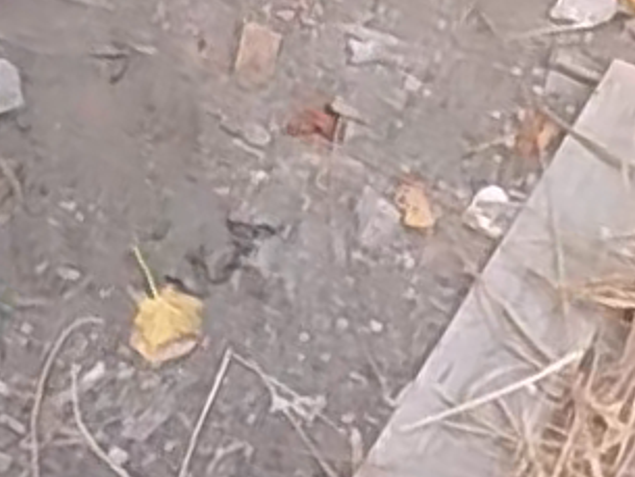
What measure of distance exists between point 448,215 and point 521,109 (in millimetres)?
156

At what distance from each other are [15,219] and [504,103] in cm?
48.4

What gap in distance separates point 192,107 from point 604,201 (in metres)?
0.39

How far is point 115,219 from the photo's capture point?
1153 mm

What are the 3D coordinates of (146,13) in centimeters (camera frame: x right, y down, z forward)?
(-17.2, -22.7, 127.0)

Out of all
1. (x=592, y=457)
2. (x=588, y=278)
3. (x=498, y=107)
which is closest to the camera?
(x=592, y=457)

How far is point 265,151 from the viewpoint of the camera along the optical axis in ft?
3.91

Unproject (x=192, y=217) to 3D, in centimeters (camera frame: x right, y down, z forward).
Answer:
(-11.3, -1.9, 115.3)

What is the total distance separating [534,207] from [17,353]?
0.48m

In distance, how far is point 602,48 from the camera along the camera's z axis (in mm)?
1299

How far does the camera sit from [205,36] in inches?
49.59

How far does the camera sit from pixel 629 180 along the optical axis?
1.17m

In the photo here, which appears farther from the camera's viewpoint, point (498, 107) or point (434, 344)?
point (498, 107)

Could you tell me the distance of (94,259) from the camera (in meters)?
1.13

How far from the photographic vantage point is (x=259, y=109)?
3.991 ft

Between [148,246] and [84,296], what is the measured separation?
76 millimetres

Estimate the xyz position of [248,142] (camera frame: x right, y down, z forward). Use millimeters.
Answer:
(-64, -90, 1194)

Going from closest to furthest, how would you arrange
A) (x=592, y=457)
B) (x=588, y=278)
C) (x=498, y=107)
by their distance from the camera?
(x=592, y=457) < (x=588, y=278) < (x=498, y=107)

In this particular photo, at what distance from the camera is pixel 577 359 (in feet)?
3.47

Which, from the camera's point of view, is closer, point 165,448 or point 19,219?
point 165,448

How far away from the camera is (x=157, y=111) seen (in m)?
1.20

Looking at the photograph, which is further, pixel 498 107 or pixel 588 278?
pixel 498 107

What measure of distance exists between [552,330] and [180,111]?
1.305 feet
